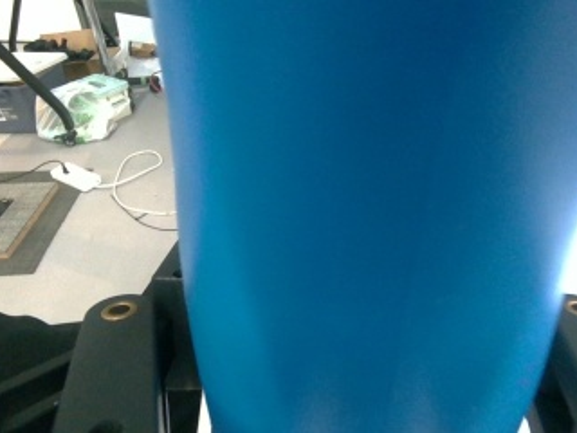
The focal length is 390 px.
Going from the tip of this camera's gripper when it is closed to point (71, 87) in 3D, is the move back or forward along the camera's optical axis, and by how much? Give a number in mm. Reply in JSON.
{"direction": "forward", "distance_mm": 3053}

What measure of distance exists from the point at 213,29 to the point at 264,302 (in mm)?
34

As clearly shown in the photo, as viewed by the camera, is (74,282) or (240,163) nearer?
(240,163)

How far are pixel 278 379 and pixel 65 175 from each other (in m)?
2.71

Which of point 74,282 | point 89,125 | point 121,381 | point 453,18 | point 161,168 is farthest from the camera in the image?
point 89,125

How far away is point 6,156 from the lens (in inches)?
105.46

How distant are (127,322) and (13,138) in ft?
11.66

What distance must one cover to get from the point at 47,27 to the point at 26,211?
2.83 m

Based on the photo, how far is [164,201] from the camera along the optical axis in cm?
205.7

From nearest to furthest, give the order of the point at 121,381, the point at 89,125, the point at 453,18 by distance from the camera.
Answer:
the point at 453,18 < the point at 121,381 < the point at 89,125

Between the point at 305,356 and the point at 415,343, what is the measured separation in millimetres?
15

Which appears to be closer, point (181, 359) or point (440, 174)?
point (440, 174)

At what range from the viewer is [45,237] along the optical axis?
6.162 feet

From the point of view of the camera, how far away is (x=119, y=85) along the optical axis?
10.979 feet

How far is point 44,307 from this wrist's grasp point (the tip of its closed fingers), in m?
1.72

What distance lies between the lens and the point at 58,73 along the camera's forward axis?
335.7 centimetres

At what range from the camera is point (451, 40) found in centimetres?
3.6

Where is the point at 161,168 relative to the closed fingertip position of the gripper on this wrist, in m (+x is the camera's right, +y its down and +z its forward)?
(-0.774, -0.294, 2.253)

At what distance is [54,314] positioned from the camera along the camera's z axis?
1.47 metres

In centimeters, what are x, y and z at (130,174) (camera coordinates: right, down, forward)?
(-95.0, -25.6, 236.8)

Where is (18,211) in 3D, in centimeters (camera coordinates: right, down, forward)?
(-142.2, -2.4, 206.7)

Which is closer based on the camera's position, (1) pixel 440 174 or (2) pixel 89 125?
(1) pixel 440 174

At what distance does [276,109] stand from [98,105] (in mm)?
3547

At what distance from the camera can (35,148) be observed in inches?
108.23

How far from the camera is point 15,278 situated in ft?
5.44

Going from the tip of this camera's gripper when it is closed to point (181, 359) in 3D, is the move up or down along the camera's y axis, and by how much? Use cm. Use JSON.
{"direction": "down", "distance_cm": 2.2}

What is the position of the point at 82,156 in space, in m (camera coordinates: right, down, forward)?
(-1.366, -0.400, 2.597)
